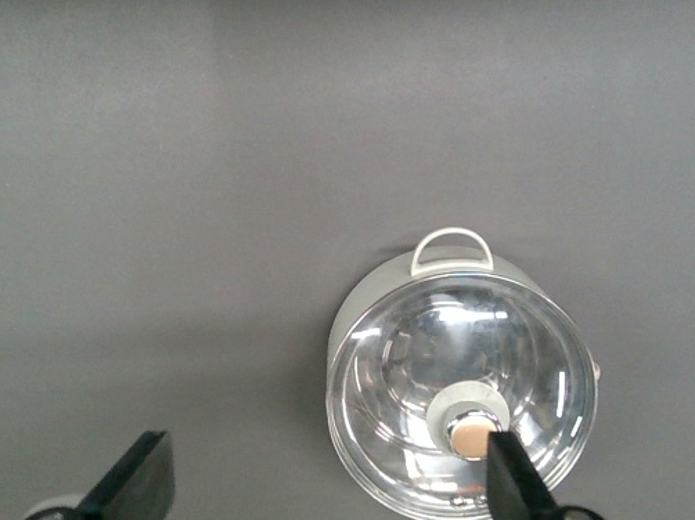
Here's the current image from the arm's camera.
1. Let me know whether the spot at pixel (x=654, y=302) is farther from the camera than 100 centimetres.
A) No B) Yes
A
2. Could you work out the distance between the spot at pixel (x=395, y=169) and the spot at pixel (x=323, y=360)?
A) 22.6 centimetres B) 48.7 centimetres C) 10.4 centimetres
A
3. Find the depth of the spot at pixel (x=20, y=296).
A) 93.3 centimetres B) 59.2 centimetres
B
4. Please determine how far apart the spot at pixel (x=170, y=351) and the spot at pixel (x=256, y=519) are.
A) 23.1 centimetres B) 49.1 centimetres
A
